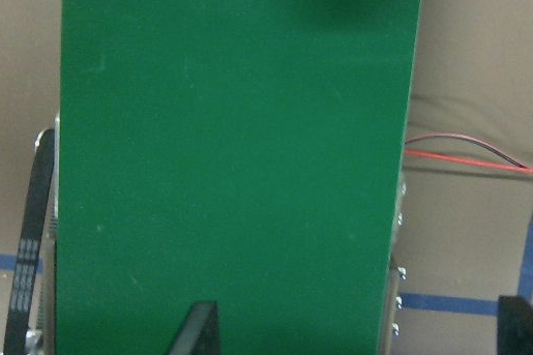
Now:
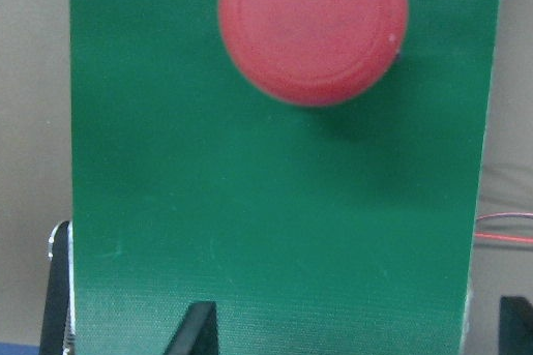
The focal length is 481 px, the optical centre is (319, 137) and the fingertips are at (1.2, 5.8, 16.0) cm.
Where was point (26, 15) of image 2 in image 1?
out of view
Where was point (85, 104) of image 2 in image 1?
[77, 6]
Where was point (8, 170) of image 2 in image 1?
out of view
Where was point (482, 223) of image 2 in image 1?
[418, 144]
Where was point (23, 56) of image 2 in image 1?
out of view
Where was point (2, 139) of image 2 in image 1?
out of view
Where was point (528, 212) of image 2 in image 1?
[461, 134]
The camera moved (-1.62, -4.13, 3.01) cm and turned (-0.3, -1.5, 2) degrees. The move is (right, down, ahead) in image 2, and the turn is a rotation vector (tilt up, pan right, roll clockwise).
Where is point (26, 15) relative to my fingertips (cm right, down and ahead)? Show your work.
Same point in image 1: out of view, so can't triangulate
Depth ≈ 24.2 cm
Right of the camera = (x − centre x) × depth / focal length = (26 − 319) × 24.2 / 481 = -14.7 cm
Down from the camera = (y − centre y) × depth / focal length = (15 − 137) × 24.2 / 481 = -6.1 cm
Offset = (right, down, depth) − fingertips = (-14.7, -6.1, 24.2) − (1.2, 5.8, 16.0) = (-15.9, -11.9, 8.2) cm
Is that point where the fingertips would close? no
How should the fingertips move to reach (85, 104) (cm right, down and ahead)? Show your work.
Same point in image 1: (77, 6)
Lens distortion: small
With the camera's turn undone = (77, 6) rotated by (0.3, 1.5, -2) degrees = (88, 13)
Shift in y = 13 − 104 = -91 px
Pixels from centre = 13 − 137 = -124 px
Depth = (focal length × move down − pixels from centre × move ahead) / shift = (481 × (-4.13) − (-124) × 3.01) / (-91) = (-1986.53 − (-373.24)) / (-91) = -1613.29 / (-91) = 17.7 cm
Right of the camera = (x − centre x) × depth / focal length = (85 − 319) × 17.7 / 481 = -8.6 cm
Down from the camera = (y − centre y) × depth / focal length = (104 − 137) × 17.7 / 481 = -1.2 cm
Offset = (right, down, depth) − fingertips = (-8.6, -1.2, 17.7) − (1.2, 5.8, 16.0) = (-9.8, -7.0, 1.7) cm
Is that point where the fingertips would close? no
